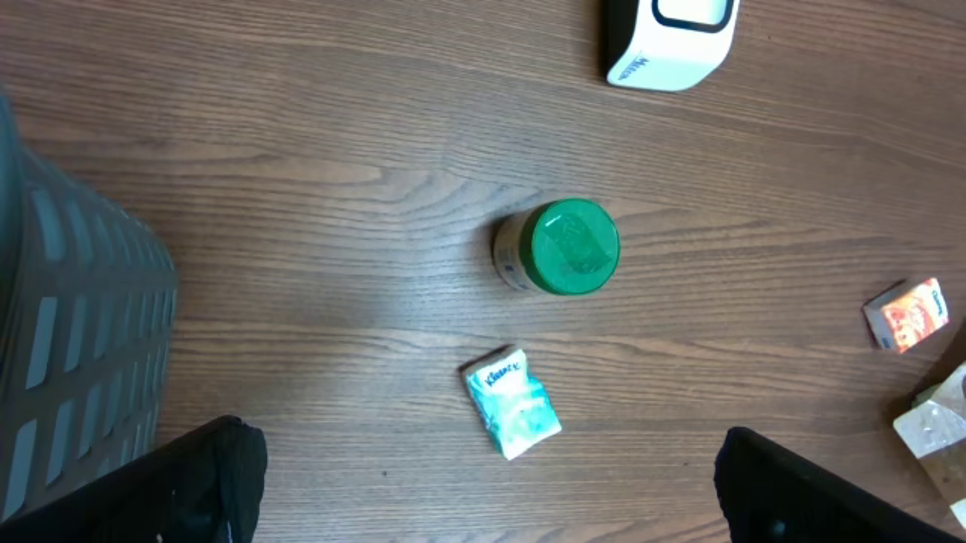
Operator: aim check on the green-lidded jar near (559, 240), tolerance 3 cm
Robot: no
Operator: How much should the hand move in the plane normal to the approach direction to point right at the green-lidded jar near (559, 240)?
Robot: 4.9 cm right, 5.0 cm down
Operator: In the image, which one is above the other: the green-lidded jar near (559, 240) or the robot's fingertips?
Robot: the green-lidded jar near (559, 240)
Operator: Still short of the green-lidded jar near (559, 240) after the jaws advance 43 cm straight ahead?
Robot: no
